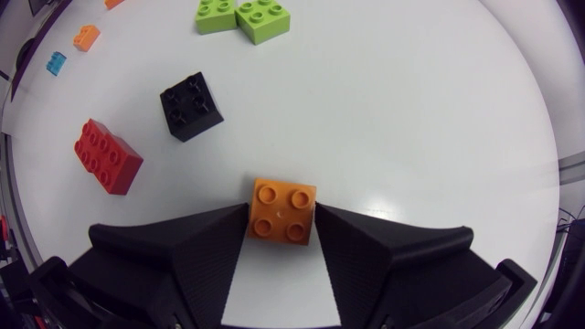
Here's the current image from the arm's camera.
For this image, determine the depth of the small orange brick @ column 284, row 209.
Approximately 0.101 meters.

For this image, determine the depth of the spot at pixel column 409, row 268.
Approximately 0.047 meters.

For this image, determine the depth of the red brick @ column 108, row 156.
Approximately 0.102 meters.

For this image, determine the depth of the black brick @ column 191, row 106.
Approximately 0.110 meters.

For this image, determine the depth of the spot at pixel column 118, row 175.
Approximately 0.101 meters.

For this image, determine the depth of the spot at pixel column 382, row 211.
Approximately 0.121 meters.

